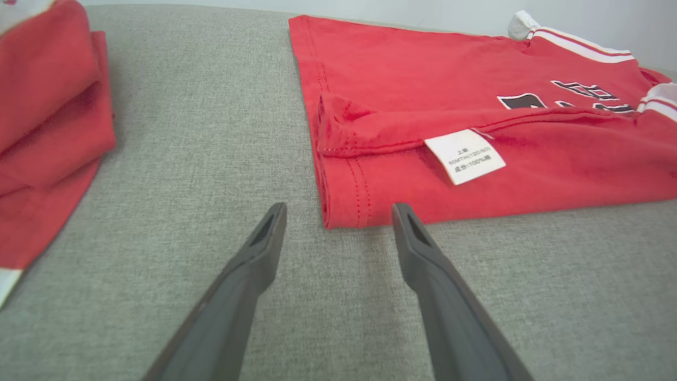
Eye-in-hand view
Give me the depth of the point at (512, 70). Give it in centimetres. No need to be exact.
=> 22 centimetres
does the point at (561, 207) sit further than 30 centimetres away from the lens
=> no
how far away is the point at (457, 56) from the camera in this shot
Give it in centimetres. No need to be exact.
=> 22 centimetres
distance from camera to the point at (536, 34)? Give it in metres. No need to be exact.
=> 0.27 metres
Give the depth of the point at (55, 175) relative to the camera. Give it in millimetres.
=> 104 millimetres
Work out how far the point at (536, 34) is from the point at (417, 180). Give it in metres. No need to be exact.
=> 0.29 metres
